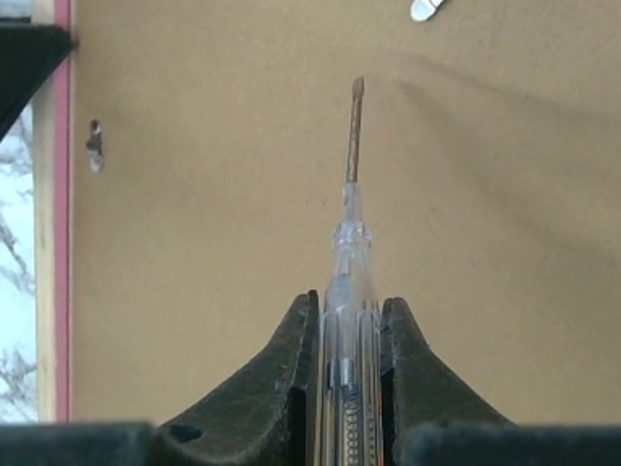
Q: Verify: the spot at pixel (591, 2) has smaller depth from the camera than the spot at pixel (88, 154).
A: Yes
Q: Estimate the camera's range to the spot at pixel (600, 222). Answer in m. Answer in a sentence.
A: From the lens, the spot at pixel (600, 222) is about 0.189 m away.
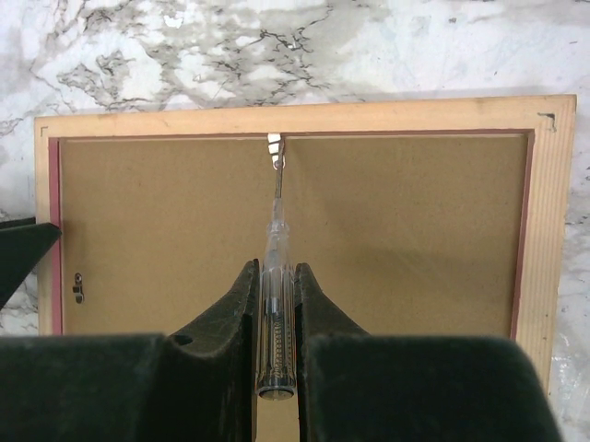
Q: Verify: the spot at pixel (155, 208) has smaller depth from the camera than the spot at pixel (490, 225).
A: No
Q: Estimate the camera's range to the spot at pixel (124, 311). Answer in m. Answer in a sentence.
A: From the lens, the spot at pixel (124, 311) is about 0.261 m away.
